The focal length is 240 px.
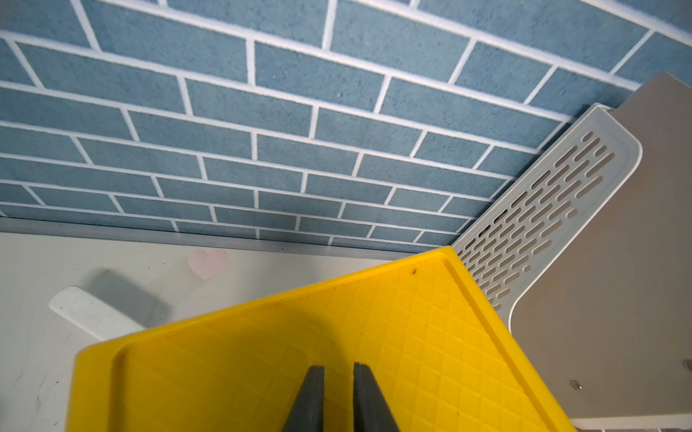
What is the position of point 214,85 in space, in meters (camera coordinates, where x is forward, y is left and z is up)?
(0.230, 0.118, 0.130)

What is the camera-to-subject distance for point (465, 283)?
136mm

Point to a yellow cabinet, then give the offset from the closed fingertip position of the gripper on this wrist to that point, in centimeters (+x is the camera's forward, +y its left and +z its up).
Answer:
[412,336], offset (2.0, -3.5, 0.4)

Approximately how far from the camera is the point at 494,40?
215 mm

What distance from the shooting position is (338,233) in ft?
1.361

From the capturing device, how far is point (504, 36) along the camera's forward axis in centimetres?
21.2

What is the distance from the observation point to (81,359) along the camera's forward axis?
8.2cm

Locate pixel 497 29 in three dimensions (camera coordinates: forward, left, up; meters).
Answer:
(0.209, -0.137, 0.163)

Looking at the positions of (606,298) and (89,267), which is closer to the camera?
(606,298)

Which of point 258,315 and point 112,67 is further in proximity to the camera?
point 112,67

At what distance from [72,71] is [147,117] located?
57mm

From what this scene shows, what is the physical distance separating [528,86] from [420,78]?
0.114 meters

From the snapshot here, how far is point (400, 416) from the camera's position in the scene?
0.311 feet

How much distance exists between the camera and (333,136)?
0.278 meters

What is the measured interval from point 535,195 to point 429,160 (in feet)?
0.456

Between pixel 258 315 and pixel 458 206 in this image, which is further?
pixel 458 206

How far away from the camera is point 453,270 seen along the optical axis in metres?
0.141

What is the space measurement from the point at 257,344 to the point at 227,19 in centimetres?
23.1
